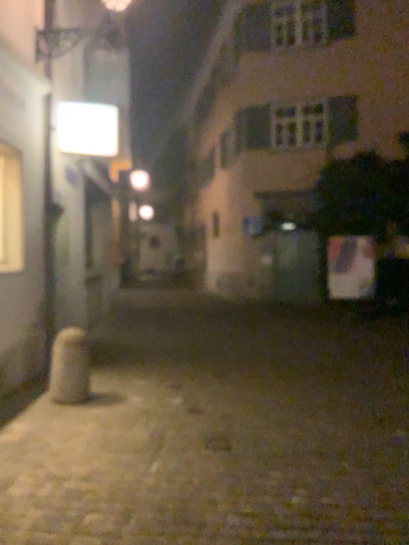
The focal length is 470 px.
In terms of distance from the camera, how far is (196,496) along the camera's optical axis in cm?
285

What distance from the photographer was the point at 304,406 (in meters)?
4.64

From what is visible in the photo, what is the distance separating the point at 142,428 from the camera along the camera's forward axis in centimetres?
391

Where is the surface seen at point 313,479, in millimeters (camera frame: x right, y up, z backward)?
(737, -1431, -3148)

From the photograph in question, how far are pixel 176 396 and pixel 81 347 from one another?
1097 mm

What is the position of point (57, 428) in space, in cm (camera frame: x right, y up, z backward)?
(-119, -132, -381)

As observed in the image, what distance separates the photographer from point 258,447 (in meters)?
3.62

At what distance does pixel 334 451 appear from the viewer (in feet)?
11.9

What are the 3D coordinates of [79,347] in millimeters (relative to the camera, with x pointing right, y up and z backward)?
(-1219, -786, -4566)

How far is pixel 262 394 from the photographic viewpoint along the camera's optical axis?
4.99 m

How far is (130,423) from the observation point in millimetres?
3982

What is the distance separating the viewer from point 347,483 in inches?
123

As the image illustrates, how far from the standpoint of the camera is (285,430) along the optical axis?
4.00 metres

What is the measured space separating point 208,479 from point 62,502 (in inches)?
36.5
